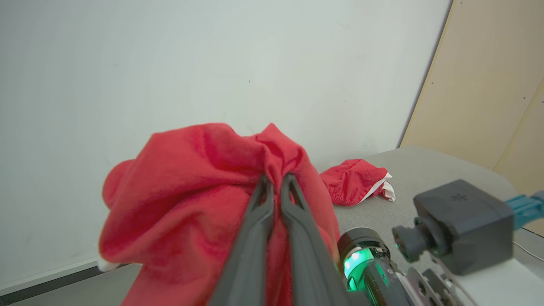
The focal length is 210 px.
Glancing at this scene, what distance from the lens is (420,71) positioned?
1.414m

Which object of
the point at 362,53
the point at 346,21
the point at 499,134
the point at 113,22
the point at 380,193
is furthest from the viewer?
the point at 499,134

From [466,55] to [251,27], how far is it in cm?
150.9

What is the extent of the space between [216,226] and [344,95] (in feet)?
3.453

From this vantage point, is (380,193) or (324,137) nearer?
(380,193)

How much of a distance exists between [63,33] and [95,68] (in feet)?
0.258

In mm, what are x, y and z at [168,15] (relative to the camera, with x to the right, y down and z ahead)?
(-248, -352, 483)

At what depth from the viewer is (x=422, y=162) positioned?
82.1 centimetres

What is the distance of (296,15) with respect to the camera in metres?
0.681

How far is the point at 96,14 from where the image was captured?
1.335 feet

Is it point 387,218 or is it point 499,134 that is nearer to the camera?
point 387,218

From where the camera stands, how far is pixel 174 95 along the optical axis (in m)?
0.562

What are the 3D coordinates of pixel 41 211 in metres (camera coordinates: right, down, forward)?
(-0.563, 0.121, 0.476)

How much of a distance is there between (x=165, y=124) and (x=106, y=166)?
18.5cm

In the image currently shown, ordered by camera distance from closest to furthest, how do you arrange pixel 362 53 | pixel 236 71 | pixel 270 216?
pixel 270 216, pixel 236 71, pixel 362 53

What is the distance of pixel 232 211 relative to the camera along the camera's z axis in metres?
0.091

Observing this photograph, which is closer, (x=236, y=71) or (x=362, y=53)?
(x=236, y=71)

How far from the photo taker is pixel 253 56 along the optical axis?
0.652 m

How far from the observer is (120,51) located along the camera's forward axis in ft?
1.496

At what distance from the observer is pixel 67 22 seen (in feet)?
1.263

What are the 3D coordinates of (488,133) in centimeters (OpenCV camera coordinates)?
(136.1, -18.5, 124.1)

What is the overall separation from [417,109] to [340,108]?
0.947 m

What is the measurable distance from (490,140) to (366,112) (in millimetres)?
841
